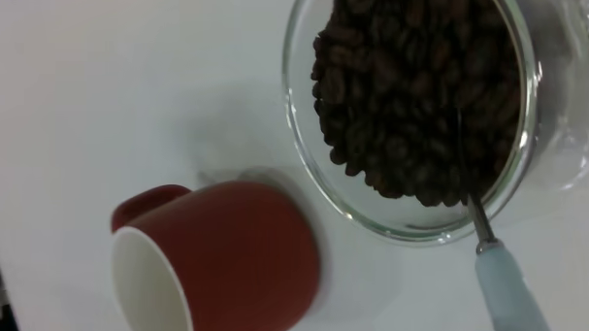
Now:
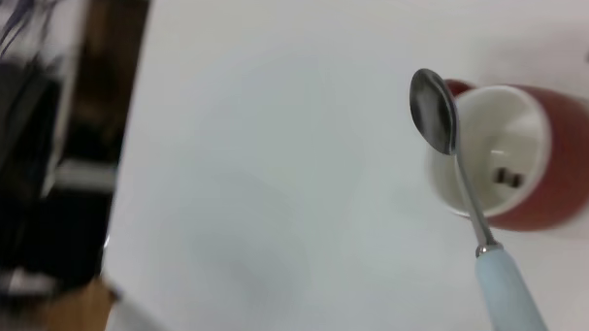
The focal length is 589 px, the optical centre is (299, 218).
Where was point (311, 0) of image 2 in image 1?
[60, 105]
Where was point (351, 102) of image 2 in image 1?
hidden
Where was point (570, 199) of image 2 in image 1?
[282, 307]
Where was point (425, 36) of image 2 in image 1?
[148, 126]
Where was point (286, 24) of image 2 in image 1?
[54, 134]
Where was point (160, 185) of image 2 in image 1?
[40, 312]
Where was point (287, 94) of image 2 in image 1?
[82, 205]
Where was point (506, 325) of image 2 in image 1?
moved
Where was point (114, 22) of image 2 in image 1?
out of view
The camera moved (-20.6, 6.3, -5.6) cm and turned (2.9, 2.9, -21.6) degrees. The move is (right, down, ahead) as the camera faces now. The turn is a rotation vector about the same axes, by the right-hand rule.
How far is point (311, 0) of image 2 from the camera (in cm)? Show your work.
In image 1: (60, 105)
Lens distortion: small
Without the rotation = (60, 105) rotated by (-2.9, -2.9, 21.6) degrees = (82, 47)
Disparity in x = 82 - 311 = -229 px
Pixels from centre = 82 - 299 = -217 px
Depth = (focal length * move right - pixels from centre * move ahead) / disparity = (589 * (-20.6) - (-217) * (-5.6)) / (-229) = (-12133.4 - 1215.2) / (-229) = -13348.6 / (-229) = 58.3 cm
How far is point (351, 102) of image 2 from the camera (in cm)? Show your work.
In image 1: hidden, so can't triangulate
Depth: about 54.1 cm
